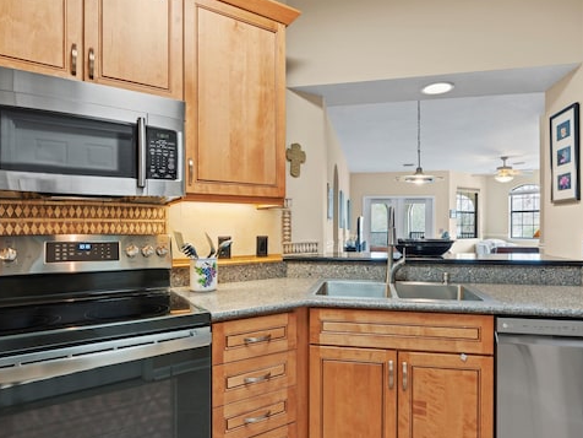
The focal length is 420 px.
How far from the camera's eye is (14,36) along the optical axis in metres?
1.51

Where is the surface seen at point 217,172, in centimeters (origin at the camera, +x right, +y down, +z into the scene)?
(-34, -21, 195)

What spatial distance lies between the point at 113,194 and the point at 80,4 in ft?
2.37

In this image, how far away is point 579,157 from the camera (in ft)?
7.00

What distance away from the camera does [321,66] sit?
2.52 m

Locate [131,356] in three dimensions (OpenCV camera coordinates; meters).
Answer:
(-0.51, 0.44, 1.34)

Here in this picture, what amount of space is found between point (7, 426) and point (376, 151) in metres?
6.52

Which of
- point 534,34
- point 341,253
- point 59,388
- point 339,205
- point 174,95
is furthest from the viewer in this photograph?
point 339,205

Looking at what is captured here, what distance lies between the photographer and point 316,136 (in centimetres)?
271

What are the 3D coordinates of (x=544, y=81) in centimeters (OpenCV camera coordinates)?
(143, -77, 239)

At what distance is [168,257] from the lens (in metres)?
2.01

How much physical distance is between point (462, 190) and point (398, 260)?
8.35 meters

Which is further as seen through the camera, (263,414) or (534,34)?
(534,34)

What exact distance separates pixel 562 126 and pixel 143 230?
225cm

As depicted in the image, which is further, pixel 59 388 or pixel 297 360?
pixel 297 360

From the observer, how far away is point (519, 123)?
5128 mm

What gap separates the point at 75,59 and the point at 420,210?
9.01 metres

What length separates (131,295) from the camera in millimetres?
1874

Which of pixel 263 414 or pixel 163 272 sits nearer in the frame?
pixel 263 414

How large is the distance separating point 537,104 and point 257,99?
360cm

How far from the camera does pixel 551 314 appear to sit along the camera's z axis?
1541mm

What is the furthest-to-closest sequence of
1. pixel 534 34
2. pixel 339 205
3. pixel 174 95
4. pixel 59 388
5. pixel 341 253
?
pixel 339 205 → pixel 341 253 → pixel 534 34 → pixel 174 95 → pixel 59 388

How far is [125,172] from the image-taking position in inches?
64.7
